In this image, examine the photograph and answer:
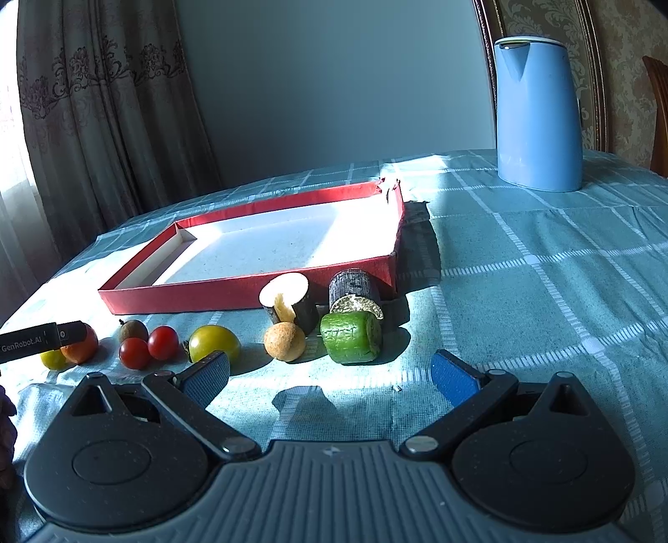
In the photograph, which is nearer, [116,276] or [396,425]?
[396,425]

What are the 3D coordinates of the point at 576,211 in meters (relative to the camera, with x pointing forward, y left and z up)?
(0.283, -0.296, 0.080)

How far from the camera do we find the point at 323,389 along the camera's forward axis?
0.545 feet

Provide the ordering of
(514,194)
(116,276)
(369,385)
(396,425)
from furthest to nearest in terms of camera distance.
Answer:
(514,194) > (116,276) > (369,385) > (396,425)

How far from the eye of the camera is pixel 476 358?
0.531 ft

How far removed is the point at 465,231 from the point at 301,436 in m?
0.246

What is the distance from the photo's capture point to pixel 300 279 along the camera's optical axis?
0.215 m

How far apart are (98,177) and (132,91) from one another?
0.374m

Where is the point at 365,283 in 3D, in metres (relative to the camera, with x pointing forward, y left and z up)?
(0.202, -0.023, -0.003)

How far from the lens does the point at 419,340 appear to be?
0.607ft

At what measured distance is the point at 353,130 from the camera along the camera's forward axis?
1.092 m

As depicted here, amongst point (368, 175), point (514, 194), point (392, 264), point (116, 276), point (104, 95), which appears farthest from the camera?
point (104, 95)

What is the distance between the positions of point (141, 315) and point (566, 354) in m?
0.365

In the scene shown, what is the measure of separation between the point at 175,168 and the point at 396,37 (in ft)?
3.396

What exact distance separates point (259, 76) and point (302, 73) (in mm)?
196

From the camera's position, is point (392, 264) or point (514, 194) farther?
point (514, 194)

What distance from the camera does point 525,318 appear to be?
0.176 m

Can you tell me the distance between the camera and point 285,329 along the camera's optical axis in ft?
0.618

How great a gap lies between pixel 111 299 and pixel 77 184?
2.917ft

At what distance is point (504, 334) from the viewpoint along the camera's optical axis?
171mm

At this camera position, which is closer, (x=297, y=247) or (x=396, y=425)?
(x=396, y=425)

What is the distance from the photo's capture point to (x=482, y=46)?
0.683m

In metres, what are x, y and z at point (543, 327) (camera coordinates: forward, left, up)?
(0.165, -0.137, -0.031)
